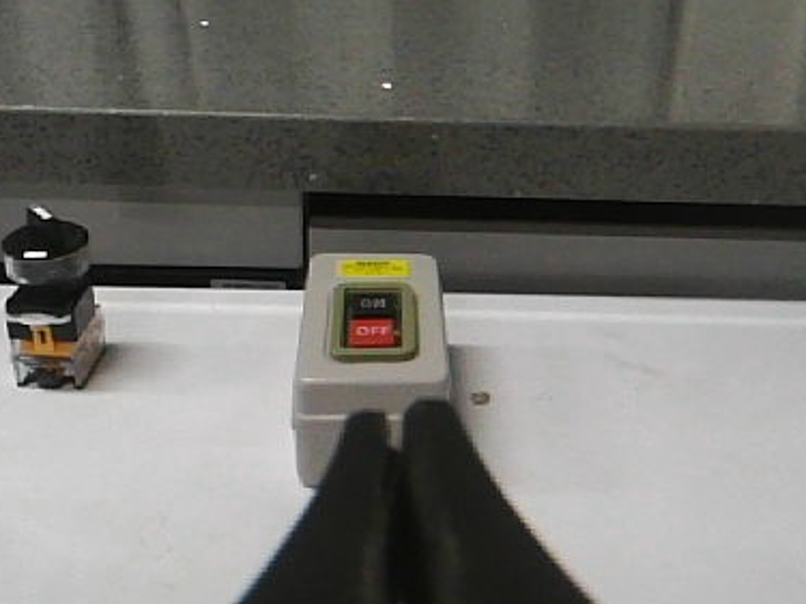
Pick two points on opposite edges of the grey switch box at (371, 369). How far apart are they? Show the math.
True span ≈ 5.6 cm
Opposite edges: (295, 369), (448, 369)
Apparent span = 448 − 295 = 153 px
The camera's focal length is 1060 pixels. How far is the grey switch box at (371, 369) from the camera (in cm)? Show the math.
Distance = focal length × true span ÷ apparent span = 1060 × 5.6 ÷ 153 = 38.8 cm
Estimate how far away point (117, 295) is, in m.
0.529
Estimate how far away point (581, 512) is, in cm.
39.0
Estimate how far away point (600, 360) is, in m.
0.485
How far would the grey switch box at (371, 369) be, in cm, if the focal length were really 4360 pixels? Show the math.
Distance = focal length × true span ÷ apparent span = 4360 × 5.6 ÷ 153 = 159.6 cm
